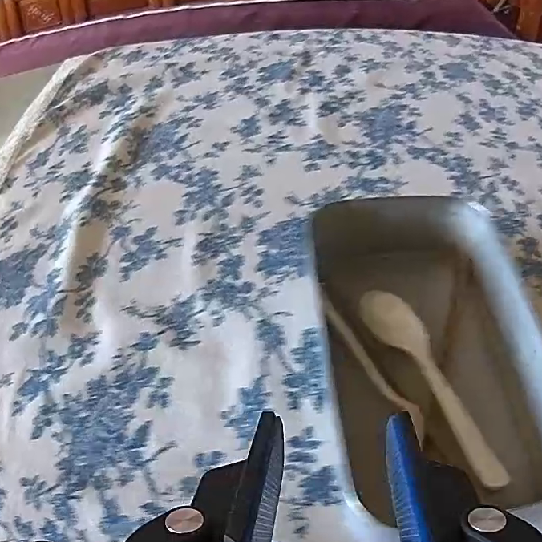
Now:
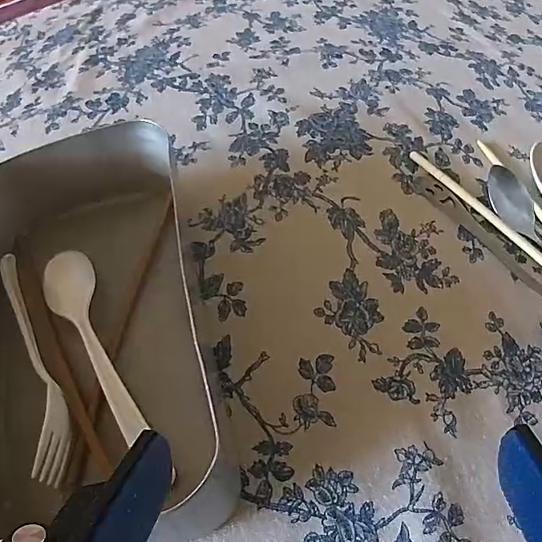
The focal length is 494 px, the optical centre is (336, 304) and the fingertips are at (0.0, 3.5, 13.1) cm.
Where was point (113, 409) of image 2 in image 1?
[463, 436]
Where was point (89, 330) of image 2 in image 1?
[431, 367]
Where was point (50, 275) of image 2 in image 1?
[376, 311]
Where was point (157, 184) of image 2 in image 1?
[450, 249]
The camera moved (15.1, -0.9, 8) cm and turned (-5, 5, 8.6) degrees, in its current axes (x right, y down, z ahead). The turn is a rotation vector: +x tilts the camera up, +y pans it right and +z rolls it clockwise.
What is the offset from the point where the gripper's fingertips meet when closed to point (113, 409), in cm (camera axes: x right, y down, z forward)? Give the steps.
Match in image 1: (463, 436)
Lens distortion: too large to triangulate
Estimated depth ~ 19.9 cm
Right of the camera ~ -9.9 cm
Down from the camera ~ 4.6 cm
From the fingertips = (right, down, depth) - fingertips = (-9.9, 4.6, 19.9) - (0.0, 3.5, 13.1) = (-9.9, 1.1, 6.8) cm
If I closed now, would that point be between the fingertips? no
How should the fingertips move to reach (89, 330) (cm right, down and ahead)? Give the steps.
Match in image 1: (431, 367)
Lens distortion: too large to triangulate
Estimated depth ~ 21.5 cm
Right of the camera ~ -11.8 cm
Down from the camera ~ 1.3 cm
From the fingertips = (right, down, depth) - fingertips = (-11.8, 1.3, 21.5) - (0.0, 3.5, 13.1) = (-11.8, -2.2, 8.4) cm
If I closed now, would that point be between the fingertips? no
